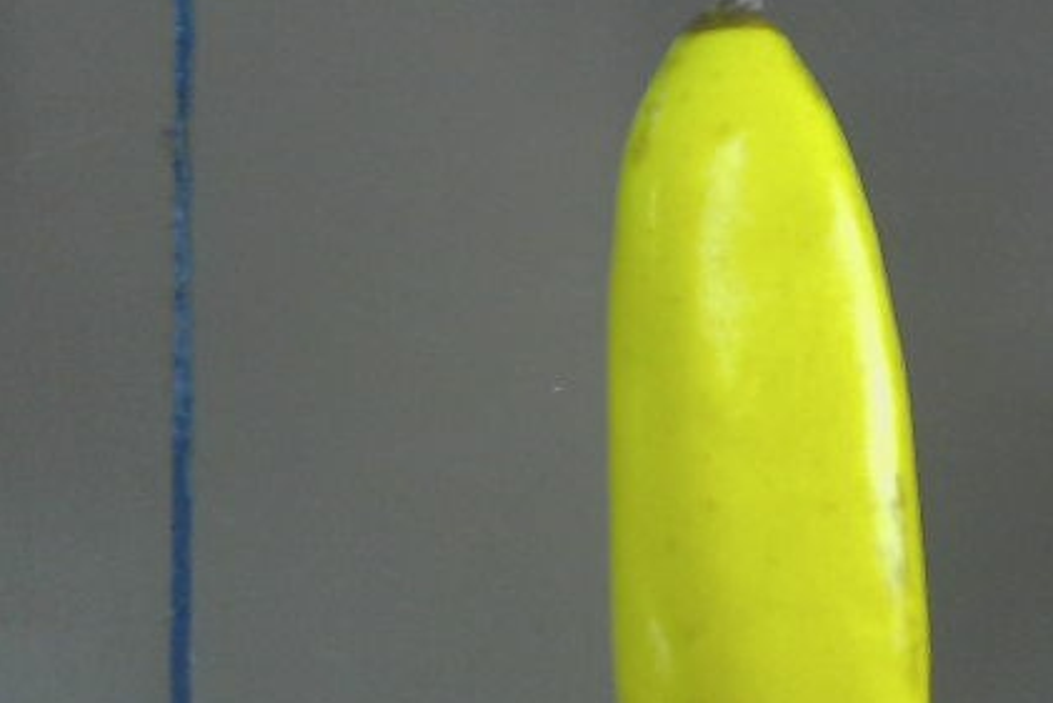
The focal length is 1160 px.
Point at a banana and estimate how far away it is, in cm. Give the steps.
Position in the image: (766, 491)
Endpoints: (611, 450), (914, 446)
Size in the image = sqrt((914 - 611)^2 + (450 - 446)^2) = 303 px
True size ≈ 3.6 cm
Depth = focal length * true size / size in the image = 1160 * 3.6 / 303 = 13.8 cm
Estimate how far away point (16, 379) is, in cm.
49.9
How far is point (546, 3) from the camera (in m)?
0.42
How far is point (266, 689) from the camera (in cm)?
48.0
